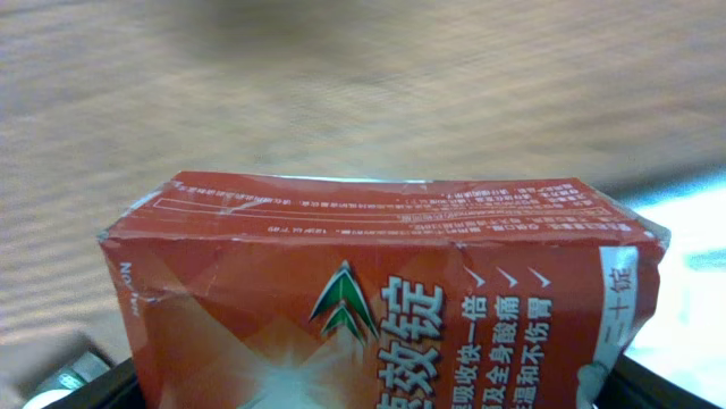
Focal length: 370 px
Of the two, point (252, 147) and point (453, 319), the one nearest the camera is point (453, 319).
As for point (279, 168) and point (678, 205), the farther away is point (678, 205).
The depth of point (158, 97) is 23.5 centimeters.
